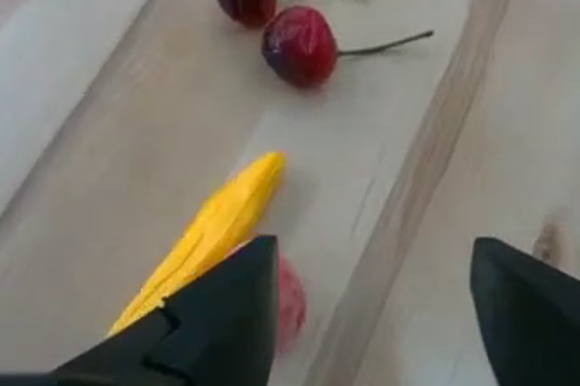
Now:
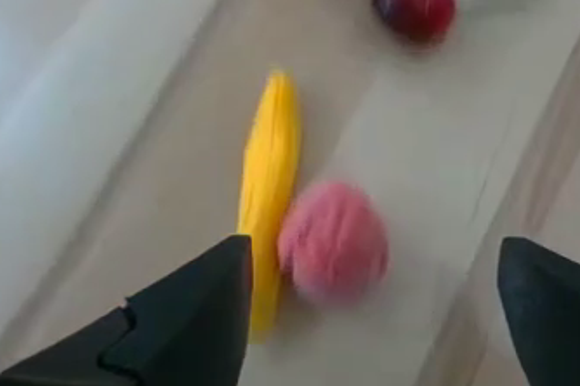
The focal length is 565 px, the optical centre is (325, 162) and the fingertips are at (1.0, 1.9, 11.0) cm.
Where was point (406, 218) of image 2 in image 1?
[292, 242]
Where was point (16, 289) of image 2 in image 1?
out of view
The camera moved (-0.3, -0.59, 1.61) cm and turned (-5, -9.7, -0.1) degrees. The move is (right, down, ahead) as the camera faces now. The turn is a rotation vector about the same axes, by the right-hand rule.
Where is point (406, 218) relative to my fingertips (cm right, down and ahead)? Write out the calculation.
Match in image 1: (292, 242)
Lens distortion: small
Corrected for the turn = (292, 242) rotated by (5, 9.7, 0.1) degrees = (388, 192)
Disparity in y = 192 - 218 = -26 px
Pixels from centre = 192 - 162 = 30 px
Depth = (focal length · move down - pixels from centre · move ahead) / disparity = (565 · (-0.59) - 30 · 1.61) / (-26) = (-333.35 - 48.3) / (-26) = -381.65 / (-26) = 14.7 cm
Right of the camera = (x - centre x) · depth / focal length = (406 - 325) · 14.7 / 565 = 2.1 cm
Down from the camera = (y - centre y) · depth / focal length = (218 - 162) · 14.7 / 565 = 1.5 cm
From the fingertips = (right, down, depth) - fingertips = (2.1, 1.5, 14.7) - (1.0, 1.9, 11.0) = (1.1, -0.4, 3.7) cm
Would the fingertips close on that exact spot? no
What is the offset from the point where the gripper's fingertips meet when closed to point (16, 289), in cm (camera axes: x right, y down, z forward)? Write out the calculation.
Match in image 1: out of view, so can't triangulate
Depth by eye ≈ 14.3 cm
Right of the camera = (x - centre x) · depth / focal length = (16 - 325) · 14.3 / 565 = -7.8 cm
Down from the camera = (y - centre y) · depth / focal length = (289 - 162) · 14.3 / 565 = 3.2 cm
From the fingertips = (right, down, depth) - fingertips = (-7.8, 3.2, 14.3) - (1.0, 1.9, 11.0) = (-8.8, 1.3, 3.3) cm
Would the fingertips close on that exact spot? no
